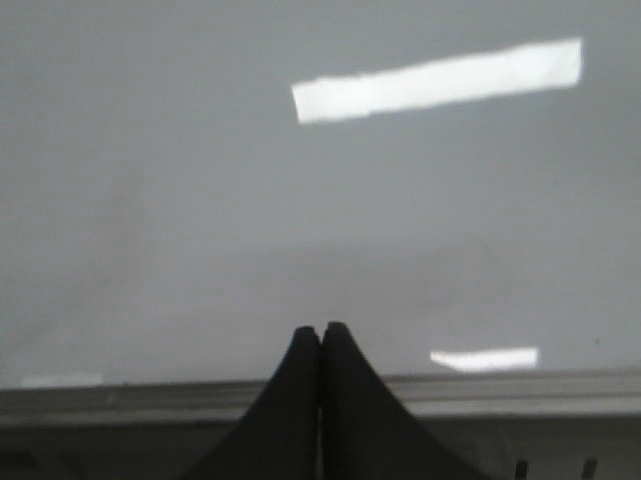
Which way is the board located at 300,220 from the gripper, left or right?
left
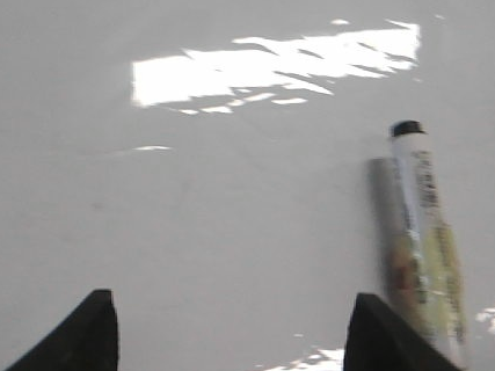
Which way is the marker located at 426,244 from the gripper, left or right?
right
